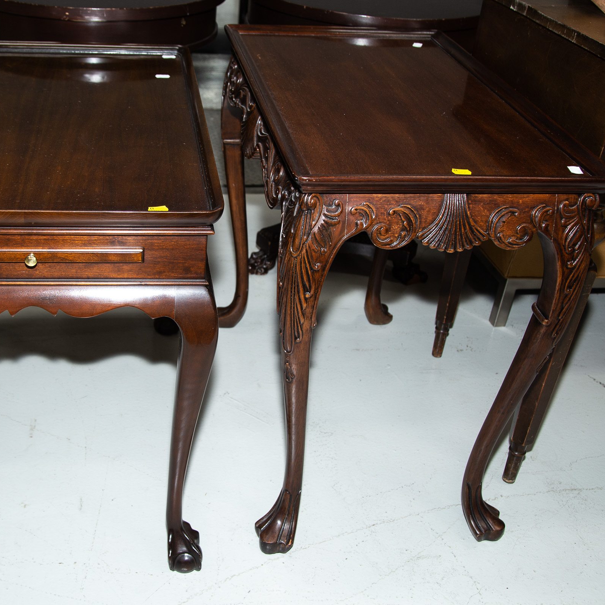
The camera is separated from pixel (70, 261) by 1.5 m.
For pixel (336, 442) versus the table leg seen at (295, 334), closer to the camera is the table leg seen at (295, 334).
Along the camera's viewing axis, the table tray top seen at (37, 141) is 1.7 m out.
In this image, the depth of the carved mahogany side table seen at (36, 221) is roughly 1.5 m.
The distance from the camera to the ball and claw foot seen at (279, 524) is 1.8 m.
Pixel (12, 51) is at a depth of 2.1 m.
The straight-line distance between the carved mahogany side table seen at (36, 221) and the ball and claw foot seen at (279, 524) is 0.7 m.
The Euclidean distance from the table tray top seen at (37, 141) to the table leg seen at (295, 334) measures 0.5 m.
